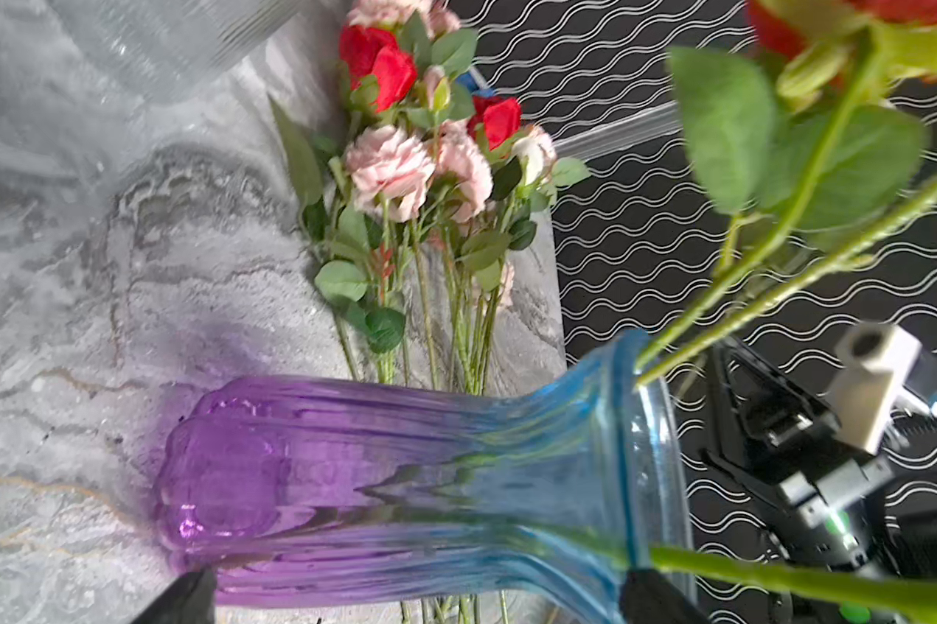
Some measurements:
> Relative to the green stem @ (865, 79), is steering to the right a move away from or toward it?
toward
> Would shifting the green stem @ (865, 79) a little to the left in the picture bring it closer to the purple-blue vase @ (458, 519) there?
yes
